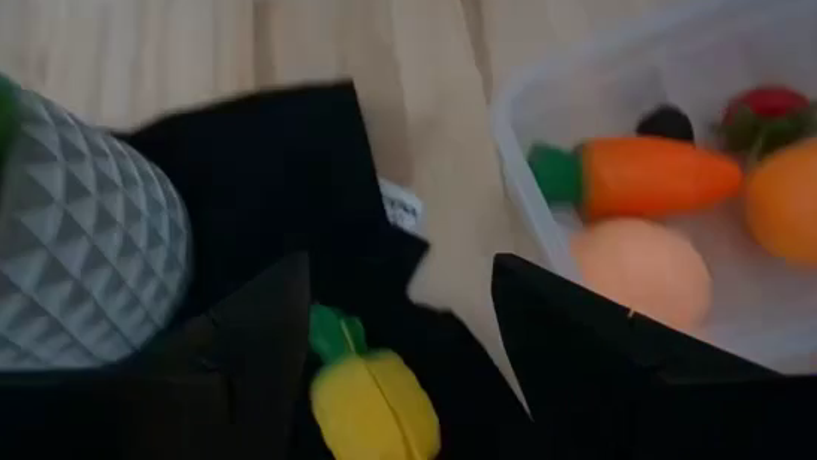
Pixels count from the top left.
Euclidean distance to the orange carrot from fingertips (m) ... 0.166
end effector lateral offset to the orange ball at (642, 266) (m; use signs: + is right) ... 0.106
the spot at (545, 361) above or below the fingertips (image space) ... below
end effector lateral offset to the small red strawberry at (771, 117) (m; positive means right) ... 0.183
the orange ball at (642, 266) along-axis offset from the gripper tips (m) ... 0.079
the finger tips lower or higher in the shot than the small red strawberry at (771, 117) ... lower
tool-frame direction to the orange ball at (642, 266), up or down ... down
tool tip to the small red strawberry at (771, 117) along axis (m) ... 0.127
